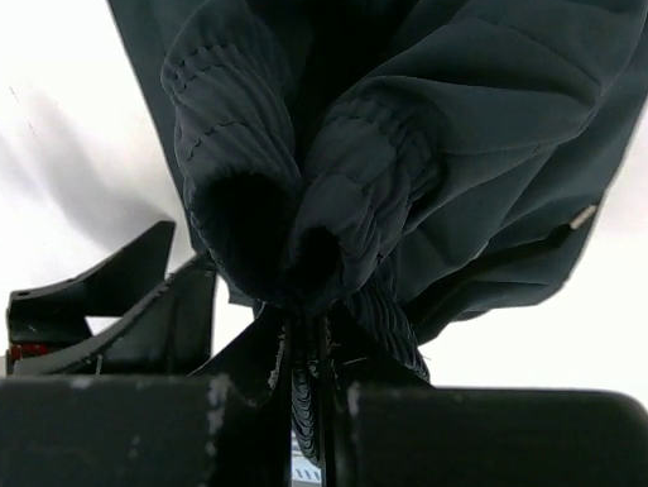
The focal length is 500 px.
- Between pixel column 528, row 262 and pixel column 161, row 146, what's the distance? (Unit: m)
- 0.25 m
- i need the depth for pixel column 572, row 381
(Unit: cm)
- 37 cm
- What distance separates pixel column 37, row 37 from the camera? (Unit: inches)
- 12 in
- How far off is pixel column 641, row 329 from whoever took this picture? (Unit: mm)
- 324 mm
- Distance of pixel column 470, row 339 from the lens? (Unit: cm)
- 37 cm
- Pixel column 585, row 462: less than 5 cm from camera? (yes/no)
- Yes
